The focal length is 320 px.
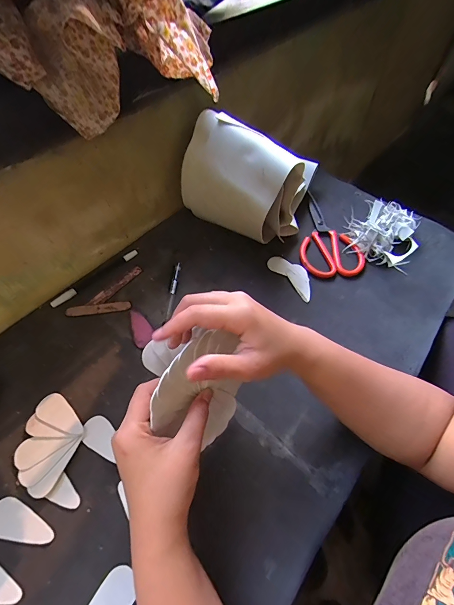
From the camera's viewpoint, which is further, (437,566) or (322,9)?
(322,9)

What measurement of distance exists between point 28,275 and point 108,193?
6.06 inches

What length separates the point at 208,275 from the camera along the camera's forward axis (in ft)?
1.67

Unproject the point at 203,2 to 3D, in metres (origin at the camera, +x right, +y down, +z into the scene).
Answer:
(-0.031, -0.401, 0.430)

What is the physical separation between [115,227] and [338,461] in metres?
0.43

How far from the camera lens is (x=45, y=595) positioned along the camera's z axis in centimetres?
29.0

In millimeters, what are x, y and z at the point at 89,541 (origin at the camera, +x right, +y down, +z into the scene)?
(-134, 233, 313)

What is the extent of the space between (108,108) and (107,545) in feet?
1.47

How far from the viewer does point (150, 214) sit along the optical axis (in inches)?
21.03

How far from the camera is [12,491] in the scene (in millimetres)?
334

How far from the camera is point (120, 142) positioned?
16.54 inches

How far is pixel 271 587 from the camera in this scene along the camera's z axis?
0.957ft

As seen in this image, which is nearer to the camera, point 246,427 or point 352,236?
point 246,427

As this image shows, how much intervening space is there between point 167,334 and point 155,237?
0.32 metres

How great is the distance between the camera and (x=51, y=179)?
377 millimetres

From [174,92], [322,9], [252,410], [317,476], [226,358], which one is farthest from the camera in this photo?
[322,9]

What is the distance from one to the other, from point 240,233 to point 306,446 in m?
0.33

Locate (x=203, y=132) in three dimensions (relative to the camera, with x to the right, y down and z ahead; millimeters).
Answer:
(-34, -248, 467)

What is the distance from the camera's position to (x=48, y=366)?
0.41 metres

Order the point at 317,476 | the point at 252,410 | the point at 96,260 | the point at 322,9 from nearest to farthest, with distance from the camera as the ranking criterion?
the point at 317,476
the point at 252,410
the point at 96,260
the point at 322,9

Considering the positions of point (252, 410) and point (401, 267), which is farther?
point (401, 267)

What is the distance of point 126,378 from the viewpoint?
406 mm
